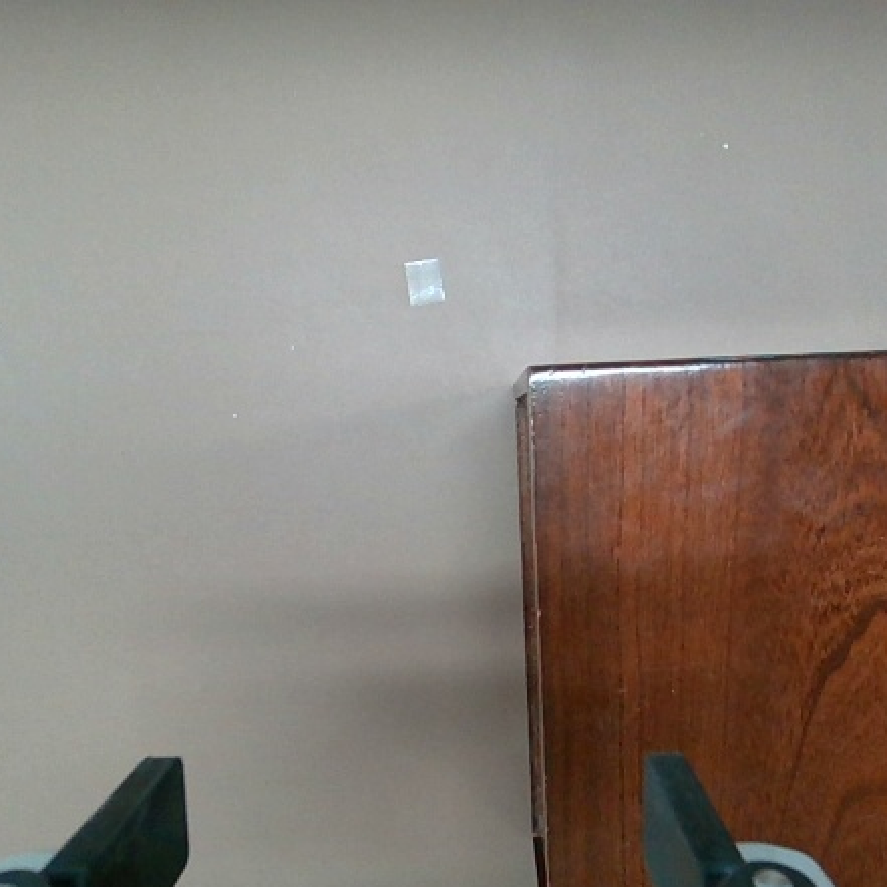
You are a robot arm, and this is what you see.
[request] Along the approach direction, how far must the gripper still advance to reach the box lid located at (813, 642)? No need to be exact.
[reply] 0.19 m
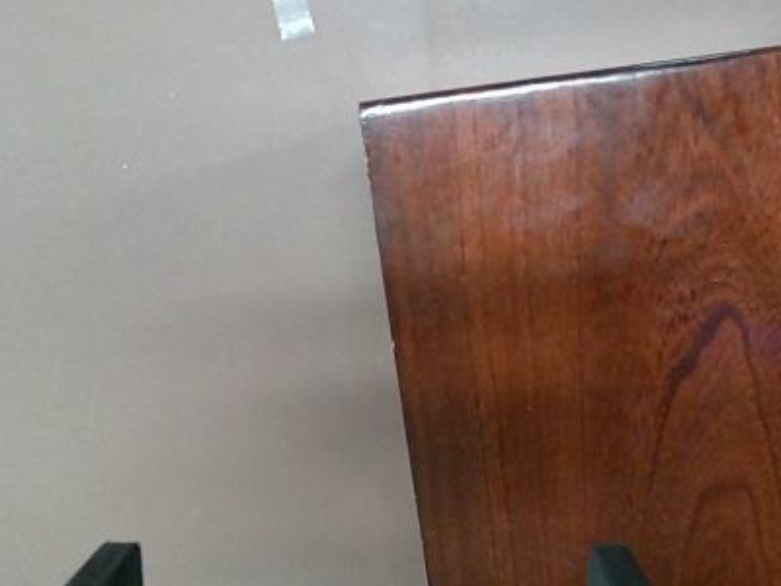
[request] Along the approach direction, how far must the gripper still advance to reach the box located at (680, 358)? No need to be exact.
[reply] 0.20 m
